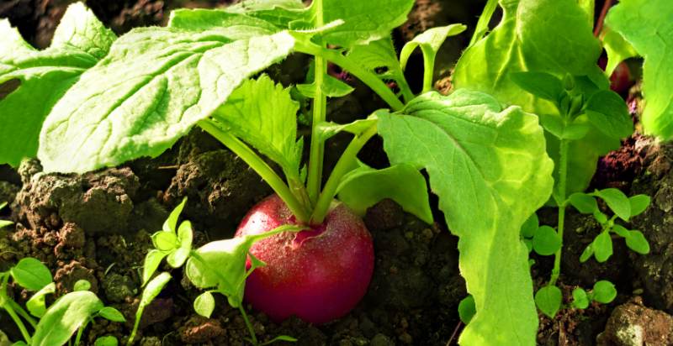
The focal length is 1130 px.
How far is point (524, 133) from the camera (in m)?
0.243
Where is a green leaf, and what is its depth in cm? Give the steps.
Position in the image: (149, 95)
Opposite edges: (38, 153), (285, 32)
Size in the image = sqrt((285 - 38)^2 + (153 - 32)^2) = 275 px
Actual size: about 5.4 cm
Depth = focal length * actual size / size in the image = 1130 * 5.4 / 275 = 22.2 cm
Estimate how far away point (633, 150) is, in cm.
30.2
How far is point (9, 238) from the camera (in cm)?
29.6
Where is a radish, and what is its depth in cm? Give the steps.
Position in the image: (307, 264)
Opposite edges: (236, 235), (371, 274)
Size in the image = sqrt((371 - 236)^2 + (274 - 235)^2) = 141 px
Actual size: about 3.4 cm
Depth = focal length * actual size / size in the image = 1130 * 3.4 / 141 = 27.2 cm
